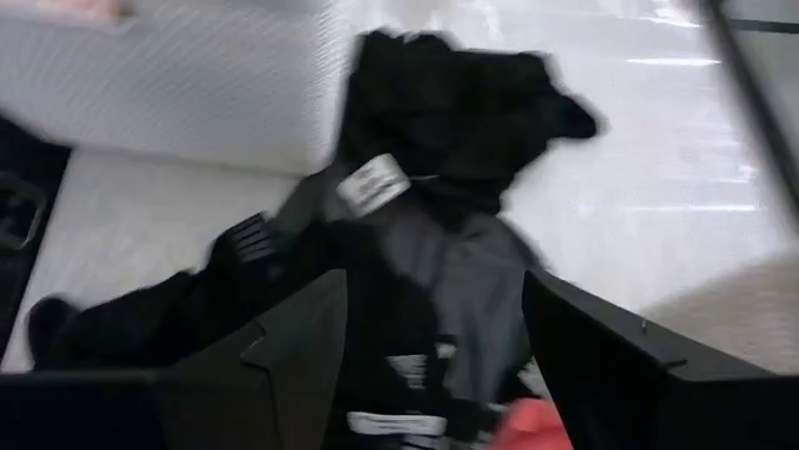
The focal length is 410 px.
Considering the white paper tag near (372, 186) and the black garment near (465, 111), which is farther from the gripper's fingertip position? The black garment.
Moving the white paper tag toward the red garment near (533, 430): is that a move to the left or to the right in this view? Right.
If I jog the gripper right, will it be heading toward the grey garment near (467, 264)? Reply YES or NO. YES.
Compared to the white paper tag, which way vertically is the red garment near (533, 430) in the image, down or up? Down.
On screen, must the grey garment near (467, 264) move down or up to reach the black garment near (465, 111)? Up.
